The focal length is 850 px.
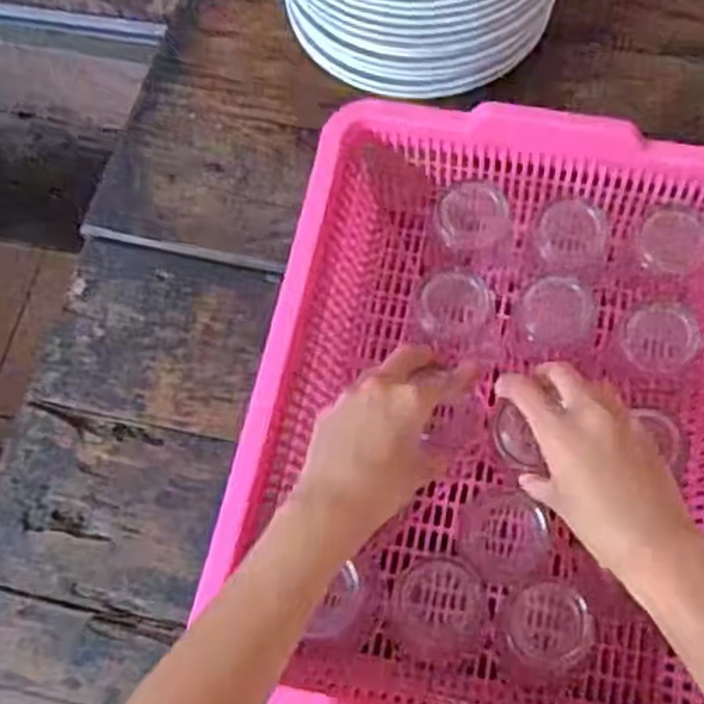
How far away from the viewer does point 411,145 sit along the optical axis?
0.584 metres

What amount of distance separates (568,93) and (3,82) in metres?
1.392

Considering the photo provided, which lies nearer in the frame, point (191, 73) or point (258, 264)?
point (258, 264)

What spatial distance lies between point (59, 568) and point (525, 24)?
54.7 cm

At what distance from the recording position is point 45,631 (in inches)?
24.65

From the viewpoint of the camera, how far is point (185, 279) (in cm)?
71.0

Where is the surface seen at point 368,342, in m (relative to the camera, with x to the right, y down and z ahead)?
(0.013, -0.008, 0.663)

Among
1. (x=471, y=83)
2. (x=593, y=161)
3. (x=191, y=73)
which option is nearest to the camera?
(x=593, y=161)

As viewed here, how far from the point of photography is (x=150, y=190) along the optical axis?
0.738 metres

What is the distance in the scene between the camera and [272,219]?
2.365 ft

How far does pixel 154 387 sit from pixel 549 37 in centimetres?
45.5

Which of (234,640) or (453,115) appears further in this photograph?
(453,115)

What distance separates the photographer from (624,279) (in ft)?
1.803

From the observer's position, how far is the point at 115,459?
0.668 metres

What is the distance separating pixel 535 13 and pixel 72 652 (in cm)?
58.9

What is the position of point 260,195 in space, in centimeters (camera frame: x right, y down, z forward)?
(-7.7, -13.4, 73.1)

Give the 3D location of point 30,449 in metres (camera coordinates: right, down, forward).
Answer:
(-0.244, 0.073, 0.681)

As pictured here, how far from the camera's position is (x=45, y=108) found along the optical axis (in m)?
1.787

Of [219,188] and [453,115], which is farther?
[219,188]

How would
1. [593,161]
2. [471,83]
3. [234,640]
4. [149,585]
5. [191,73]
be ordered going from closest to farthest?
[234,640]
[593,161]
[149,585]
[471,83]
[191,73]

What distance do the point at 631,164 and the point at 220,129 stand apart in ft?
1.248

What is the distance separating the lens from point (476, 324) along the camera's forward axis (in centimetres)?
56.0

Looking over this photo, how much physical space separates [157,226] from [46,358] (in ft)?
0.450
